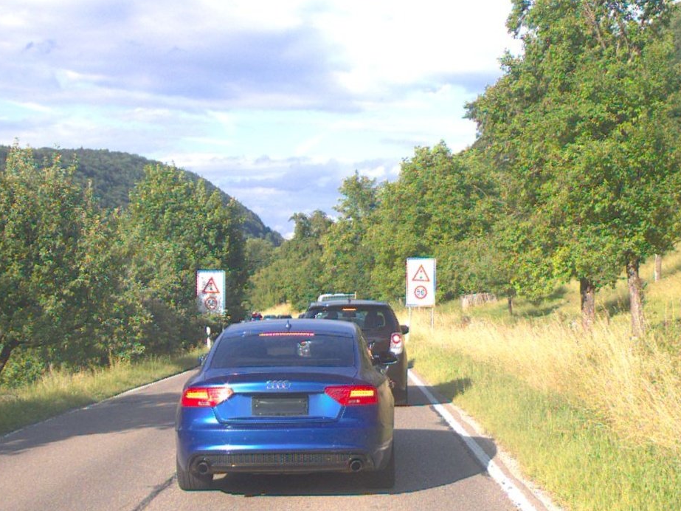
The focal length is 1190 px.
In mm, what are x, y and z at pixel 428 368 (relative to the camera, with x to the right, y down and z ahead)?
(2055, 2531, 27748)

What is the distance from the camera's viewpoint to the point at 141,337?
41.6 metres

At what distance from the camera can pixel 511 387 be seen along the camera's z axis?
59.5 ft

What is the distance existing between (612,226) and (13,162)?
1512 centimetres

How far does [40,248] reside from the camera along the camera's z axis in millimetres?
29770

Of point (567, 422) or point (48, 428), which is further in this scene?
point (48, 428)

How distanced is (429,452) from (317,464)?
370 centimetres

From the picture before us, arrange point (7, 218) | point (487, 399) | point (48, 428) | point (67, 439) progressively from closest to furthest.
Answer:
point (67, 439) → point (48, 428) → point (487, 399) → point (7, 218)

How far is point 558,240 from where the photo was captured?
1179 inches

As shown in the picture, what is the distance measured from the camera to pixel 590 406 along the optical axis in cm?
1457

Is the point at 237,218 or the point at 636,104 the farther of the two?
the point at 237,218

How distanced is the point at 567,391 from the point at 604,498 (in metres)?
7.93

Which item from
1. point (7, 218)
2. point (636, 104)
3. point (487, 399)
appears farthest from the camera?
point (7, 218)

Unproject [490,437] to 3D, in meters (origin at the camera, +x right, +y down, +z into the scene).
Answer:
(1.76, 2.04, 13.84)

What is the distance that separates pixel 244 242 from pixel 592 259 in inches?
1399

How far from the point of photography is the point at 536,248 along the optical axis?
98.9ft

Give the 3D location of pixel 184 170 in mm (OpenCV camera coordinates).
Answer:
(-8031, -4184, 62047)

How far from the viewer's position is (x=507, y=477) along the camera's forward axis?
10.7 metres

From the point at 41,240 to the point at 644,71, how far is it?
15025 millimetres

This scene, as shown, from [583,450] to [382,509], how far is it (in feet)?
9.31

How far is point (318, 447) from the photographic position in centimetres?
900

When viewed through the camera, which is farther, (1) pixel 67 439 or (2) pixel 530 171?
(2) pixel 530 171

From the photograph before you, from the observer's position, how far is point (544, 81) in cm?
3002
